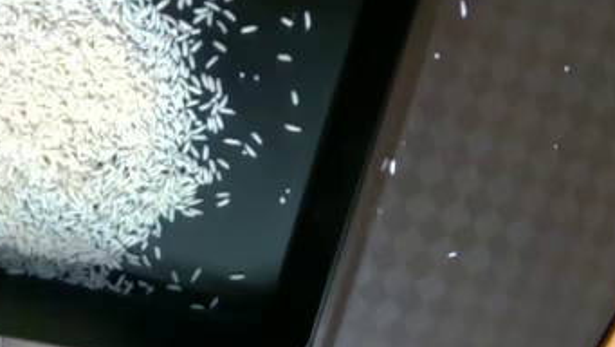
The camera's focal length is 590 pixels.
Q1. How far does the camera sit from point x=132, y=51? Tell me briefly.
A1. 23.3 cm or so.

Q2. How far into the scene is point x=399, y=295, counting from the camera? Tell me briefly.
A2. 27.4 cm or so.

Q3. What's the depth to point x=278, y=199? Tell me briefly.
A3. 25.6 cm from the camera.

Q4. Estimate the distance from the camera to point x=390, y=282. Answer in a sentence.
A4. I'd estimate 27.2 cm.

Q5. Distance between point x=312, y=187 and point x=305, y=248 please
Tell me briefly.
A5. Estimated: 2.7 cm.

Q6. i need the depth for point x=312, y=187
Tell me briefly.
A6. Depth: 25.7 cm.

